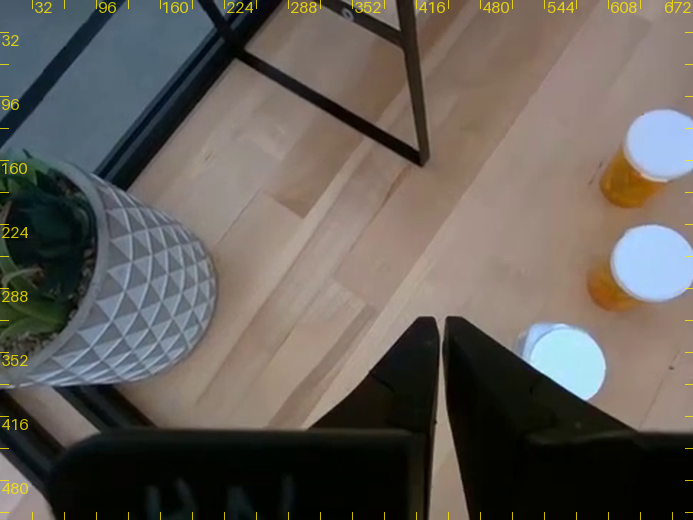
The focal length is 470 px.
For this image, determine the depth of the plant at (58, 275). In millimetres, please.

251

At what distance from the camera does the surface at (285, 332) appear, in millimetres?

347

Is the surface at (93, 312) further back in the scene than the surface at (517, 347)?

no

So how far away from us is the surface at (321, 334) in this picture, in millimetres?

341

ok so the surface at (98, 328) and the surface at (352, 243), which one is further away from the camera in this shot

surface at (352, 243)

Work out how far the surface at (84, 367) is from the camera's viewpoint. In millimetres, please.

272

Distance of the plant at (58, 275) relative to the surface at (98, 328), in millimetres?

33

